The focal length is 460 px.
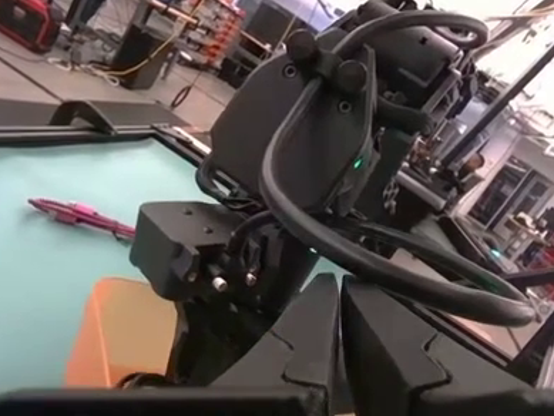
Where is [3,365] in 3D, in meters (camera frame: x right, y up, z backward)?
(-0.181, -0.104, -0.311)

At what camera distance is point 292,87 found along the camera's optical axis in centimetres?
19.7

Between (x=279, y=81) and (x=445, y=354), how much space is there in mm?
154

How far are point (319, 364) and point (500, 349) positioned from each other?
1042 mm

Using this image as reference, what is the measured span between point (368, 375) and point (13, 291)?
376 millimetres

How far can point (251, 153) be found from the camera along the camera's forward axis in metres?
0.191

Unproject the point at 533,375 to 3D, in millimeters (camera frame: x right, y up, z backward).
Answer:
(495, -323, -859)

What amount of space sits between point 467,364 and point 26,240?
46.2 cm

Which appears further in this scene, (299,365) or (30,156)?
(30,156)

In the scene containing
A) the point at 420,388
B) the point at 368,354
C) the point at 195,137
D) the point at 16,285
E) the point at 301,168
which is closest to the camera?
the point at 420,388

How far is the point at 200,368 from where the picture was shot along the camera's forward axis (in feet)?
0.791

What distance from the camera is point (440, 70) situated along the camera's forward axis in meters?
0.227

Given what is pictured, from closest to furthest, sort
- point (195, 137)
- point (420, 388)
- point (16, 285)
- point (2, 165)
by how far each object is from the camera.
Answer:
point (420, 388)
point (16, 285)
point (2, 165)
point (195, 137)

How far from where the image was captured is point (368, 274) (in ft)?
0.344

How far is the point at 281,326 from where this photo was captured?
0.076m

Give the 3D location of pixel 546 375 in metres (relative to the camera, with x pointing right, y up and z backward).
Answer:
(0.497, -0.309, -0.818)

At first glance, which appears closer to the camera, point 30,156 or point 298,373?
point 298,373

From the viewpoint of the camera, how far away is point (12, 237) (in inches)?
17.09

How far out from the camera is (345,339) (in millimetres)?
94

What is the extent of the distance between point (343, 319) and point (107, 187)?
595mm

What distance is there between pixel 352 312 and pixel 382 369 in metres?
0.018

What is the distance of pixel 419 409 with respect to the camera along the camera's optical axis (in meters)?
0.057
